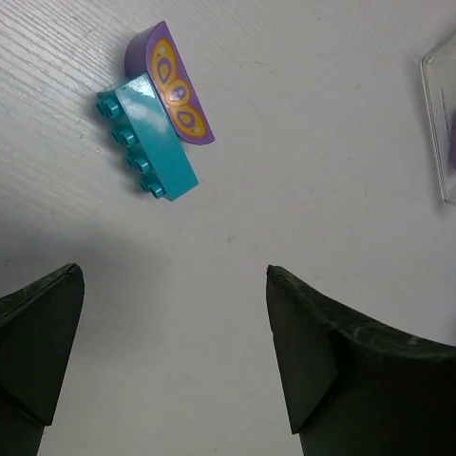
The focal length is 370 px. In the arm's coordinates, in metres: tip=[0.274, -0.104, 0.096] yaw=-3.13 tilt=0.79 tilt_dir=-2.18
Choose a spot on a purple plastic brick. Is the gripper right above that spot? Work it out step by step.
Purple plastic brick: at (152, 52)
Where the gripper would land: (107, 226)
Error right in the image ≈ 0.016 m
Error up in the image ≈ 0.091 m
Image right, in the arm's axes = (cos(yaw), sin(yaw)) = (cos(-3.13), sin(-3.13)) = (-1.000, -0.012)
Image up, in the arm's axes = (-sin(yaw), cos(yaw)) = (0.012, -1.000)
Move = error right × image right + error up × image up = 0.016 × (-1.000, -0.012) + 0.091 × (0.012, -1.000) = (-0.015, -0.091) m
New position = tip + move = (0.274, -0.104) + (-0.015, -0.091) = (0.259, -0.195) m
Length of the move = √((-0.015)² + (-0.091)²) = 0.092 m
Lined up (within 0.02 m)? 0.092 ≥ 0.02, so no
